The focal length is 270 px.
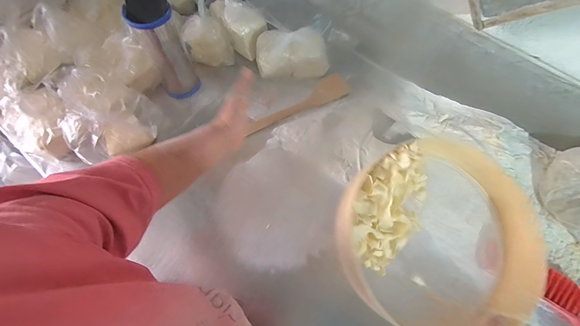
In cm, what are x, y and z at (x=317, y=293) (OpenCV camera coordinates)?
(5.4, 25.5, 52.2)

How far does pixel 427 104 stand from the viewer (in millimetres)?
728

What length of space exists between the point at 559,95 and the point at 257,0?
0.772 meters

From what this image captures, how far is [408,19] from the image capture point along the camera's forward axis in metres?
0.636

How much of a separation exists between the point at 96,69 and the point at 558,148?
1.100 meters

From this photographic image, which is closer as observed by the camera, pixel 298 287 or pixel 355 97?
pixel 298 287

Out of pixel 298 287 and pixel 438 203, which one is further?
pixel 438 203

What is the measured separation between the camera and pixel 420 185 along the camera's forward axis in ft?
1.518

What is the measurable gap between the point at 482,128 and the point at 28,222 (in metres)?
0.819

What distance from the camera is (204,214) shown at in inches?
22.85

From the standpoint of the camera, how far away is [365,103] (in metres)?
0.717

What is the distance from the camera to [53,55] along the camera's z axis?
669mm

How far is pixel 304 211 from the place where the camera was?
0.597m

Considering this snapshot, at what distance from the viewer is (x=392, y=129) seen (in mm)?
695

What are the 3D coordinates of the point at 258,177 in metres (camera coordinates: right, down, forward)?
(-0.074, 0.035, 0.632)

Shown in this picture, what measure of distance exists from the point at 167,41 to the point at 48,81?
0.313m

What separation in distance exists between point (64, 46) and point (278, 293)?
0.784 m

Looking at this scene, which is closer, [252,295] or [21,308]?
[21,308]

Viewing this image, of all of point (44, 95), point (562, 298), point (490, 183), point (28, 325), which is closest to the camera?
point (28, 325)

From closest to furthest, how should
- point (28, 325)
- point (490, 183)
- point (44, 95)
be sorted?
point (28, 325) < point (490, 183) < point (44, 95)

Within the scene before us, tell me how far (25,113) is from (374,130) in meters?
0.798

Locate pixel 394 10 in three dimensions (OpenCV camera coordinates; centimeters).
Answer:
(25.5, -37.1, 65.1)

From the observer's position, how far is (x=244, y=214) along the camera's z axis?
588mm
